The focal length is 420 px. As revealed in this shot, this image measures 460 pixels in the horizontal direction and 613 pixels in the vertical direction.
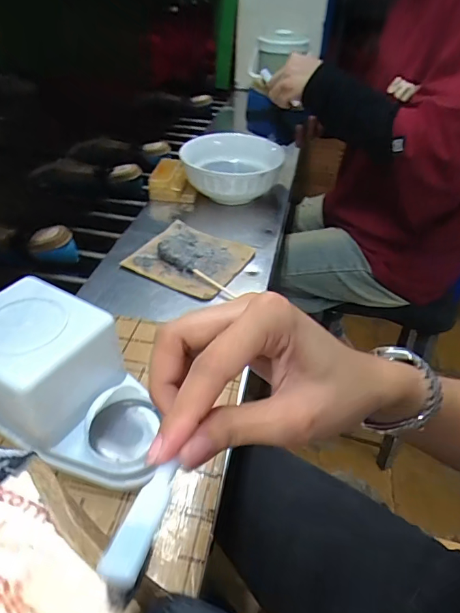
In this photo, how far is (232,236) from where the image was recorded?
67.6 centimetres

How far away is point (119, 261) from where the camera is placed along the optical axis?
601 mm

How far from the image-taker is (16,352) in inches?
12.49

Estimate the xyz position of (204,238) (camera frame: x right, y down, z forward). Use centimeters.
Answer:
(-3.9, -10.4, 64.5)

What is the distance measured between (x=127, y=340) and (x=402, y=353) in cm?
29.9

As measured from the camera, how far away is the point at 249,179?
2.240 ft

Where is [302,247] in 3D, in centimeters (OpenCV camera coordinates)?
(14.3, -11.7, 83.9)

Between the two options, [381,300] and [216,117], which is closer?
[381,300]

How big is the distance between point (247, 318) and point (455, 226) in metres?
0.66

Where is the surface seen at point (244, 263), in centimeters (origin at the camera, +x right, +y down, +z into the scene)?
(2.1, -6.1, 60.8)

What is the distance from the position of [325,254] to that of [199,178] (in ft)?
0.95

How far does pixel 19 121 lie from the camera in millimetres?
1488

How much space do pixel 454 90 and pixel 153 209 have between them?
1.588 feet

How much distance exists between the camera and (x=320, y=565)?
16.86 inches

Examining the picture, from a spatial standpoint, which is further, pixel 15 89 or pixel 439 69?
pixel 15 89

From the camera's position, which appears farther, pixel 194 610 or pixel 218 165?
pixel 218 165

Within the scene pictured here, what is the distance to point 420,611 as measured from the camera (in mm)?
372

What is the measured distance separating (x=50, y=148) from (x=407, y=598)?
1.68 metres

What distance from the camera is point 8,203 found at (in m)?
0.87

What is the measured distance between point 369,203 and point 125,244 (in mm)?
426

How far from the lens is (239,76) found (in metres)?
1.28

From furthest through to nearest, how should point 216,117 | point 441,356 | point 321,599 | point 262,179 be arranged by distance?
point 441,356 → point 216,117 → point 262,179 → point 321,599

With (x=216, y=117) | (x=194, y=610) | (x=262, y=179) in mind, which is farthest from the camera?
(x=216, y=117)
